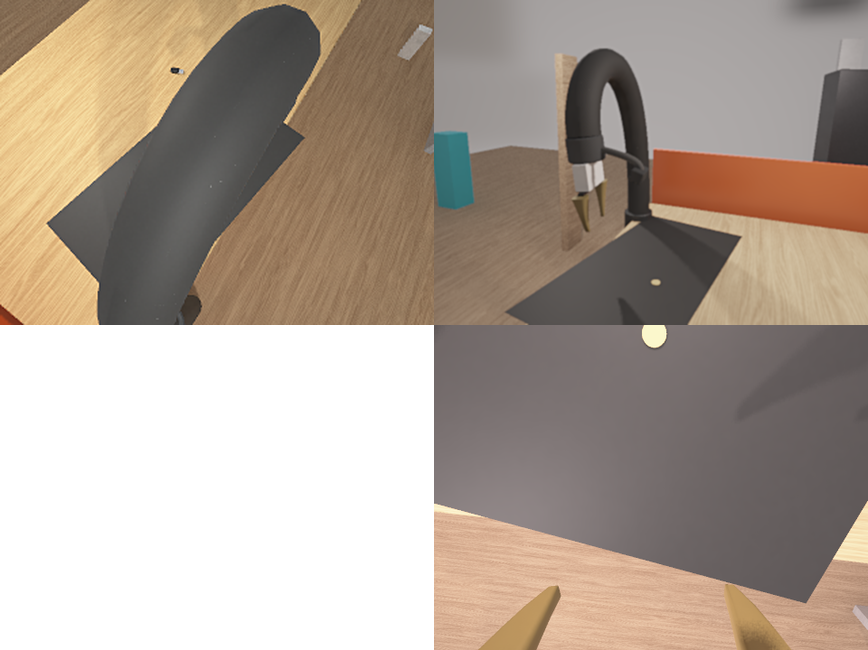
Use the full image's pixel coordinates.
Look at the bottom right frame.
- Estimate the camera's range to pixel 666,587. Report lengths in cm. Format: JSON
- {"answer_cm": 114.9}
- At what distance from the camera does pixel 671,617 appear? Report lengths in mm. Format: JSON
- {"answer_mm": 1202}
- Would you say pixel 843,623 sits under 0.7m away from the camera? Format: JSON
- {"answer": false}
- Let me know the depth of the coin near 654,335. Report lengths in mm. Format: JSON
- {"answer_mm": 195}
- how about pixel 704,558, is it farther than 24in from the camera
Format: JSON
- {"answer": false}
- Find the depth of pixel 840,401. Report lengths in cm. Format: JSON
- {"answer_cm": 20.0}
